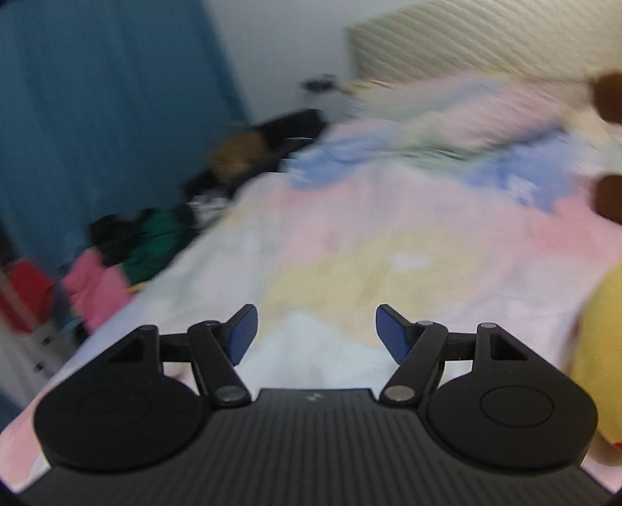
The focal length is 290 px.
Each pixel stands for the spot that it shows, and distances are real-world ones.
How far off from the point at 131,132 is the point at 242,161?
2.034 feet

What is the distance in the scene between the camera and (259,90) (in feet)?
4.672

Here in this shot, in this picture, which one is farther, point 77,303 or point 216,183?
point 216,183

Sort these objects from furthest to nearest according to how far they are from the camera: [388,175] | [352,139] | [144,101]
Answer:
[144,101] → [352,139] → [388,175]

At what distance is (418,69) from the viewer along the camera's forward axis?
3.051 ft

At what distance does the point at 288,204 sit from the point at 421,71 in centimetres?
82.7

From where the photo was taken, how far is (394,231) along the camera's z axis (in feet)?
1.389

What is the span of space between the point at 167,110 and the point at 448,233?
1467 millimetres

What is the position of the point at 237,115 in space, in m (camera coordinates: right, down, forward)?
(-0.468, -0.748, 1.516)

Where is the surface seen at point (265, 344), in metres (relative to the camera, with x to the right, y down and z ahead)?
(-0.059, 0.111, 0.309)

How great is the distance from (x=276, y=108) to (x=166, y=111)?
60.3 cm

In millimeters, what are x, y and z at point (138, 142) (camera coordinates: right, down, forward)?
(-902, -514, 1193)

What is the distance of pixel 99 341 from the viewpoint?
37.7 centimetres

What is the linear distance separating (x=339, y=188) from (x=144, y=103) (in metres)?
1.255

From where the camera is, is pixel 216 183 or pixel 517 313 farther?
pixel 216 183

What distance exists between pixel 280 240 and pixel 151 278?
66.7 centimetres

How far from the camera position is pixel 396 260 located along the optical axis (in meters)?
0.382

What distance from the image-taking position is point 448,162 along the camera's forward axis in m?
0.515

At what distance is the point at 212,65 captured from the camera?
1.335 metres

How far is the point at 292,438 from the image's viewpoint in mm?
45

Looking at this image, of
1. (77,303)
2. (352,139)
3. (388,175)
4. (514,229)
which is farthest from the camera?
(77,303)

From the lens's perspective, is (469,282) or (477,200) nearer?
(469,282)

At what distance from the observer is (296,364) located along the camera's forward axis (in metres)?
0.274
